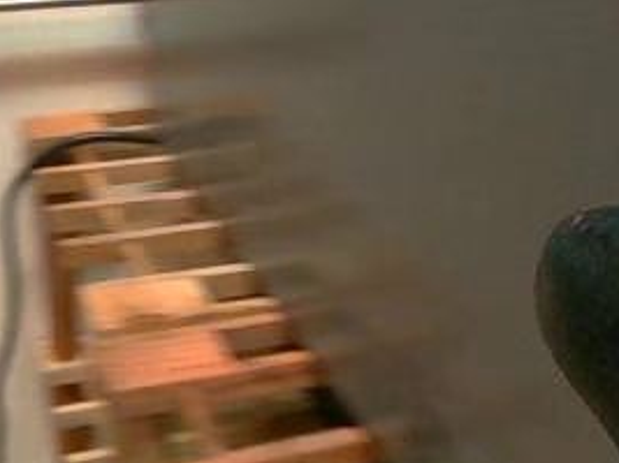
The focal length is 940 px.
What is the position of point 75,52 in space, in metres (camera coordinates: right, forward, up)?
(-0.149, 0.576, 0.114)

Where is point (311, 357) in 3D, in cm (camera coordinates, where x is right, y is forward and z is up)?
(0.0, 37.8, -5.0)

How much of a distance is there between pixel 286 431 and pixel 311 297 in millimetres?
55

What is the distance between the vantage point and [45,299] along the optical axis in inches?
24.95

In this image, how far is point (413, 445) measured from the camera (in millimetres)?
314

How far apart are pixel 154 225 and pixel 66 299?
0.528 feet

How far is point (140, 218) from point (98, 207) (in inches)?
0.92

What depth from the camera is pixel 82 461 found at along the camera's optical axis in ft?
1.818

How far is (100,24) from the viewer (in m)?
0.573

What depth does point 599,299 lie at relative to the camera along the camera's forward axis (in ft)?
0.319

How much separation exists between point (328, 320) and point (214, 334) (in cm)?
5.1

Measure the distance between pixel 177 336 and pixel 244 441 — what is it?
49 millimetres

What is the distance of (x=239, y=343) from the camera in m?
0.392

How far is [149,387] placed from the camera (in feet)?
1.155

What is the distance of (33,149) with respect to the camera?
0.568m

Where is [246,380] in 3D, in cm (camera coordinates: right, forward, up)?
(-2.5, 36.7, -5.8)

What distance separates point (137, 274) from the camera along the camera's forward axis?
43.4cm
